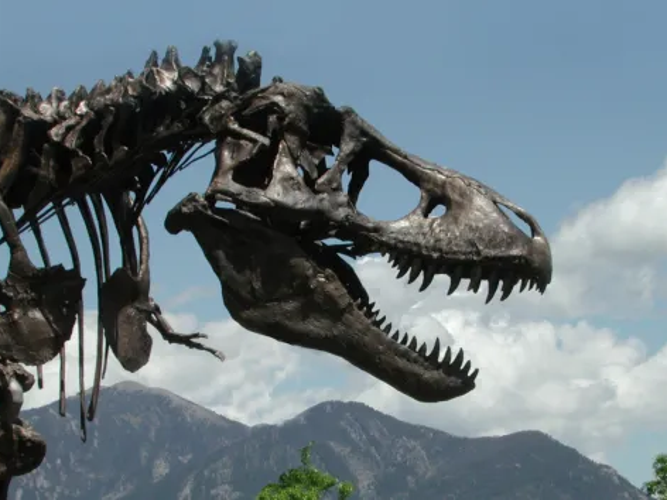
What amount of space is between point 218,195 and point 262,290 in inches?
26.3

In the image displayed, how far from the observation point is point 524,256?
621cm

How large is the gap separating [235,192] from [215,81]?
1417mm

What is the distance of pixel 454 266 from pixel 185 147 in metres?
2.49

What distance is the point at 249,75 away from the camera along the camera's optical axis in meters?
7.71

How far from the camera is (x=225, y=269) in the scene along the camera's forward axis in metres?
6.94

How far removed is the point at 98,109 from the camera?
26.0 feet

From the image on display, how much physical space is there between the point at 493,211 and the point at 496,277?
448 millimetres

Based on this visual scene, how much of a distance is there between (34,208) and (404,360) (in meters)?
3.21

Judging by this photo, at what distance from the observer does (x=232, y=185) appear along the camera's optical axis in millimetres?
6869

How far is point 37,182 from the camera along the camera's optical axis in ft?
25.9

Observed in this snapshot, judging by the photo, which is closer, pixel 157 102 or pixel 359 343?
pixel 359 343

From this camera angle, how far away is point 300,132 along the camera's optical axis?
23.4ft

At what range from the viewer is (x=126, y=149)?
771cm

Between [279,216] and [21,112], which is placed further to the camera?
[21,112]

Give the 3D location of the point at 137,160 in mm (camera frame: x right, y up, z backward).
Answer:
(-1423, 653, -7848)

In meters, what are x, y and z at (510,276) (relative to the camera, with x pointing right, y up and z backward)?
(1.04, -0.15, -6.27)

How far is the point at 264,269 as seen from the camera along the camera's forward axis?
684 cm

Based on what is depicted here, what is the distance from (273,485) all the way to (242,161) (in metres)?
21.2

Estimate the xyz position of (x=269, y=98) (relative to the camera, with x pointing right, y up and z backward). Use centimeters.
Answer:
(-44, 104, -733)

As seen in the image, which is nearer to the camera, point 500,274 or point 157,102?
point 500,274
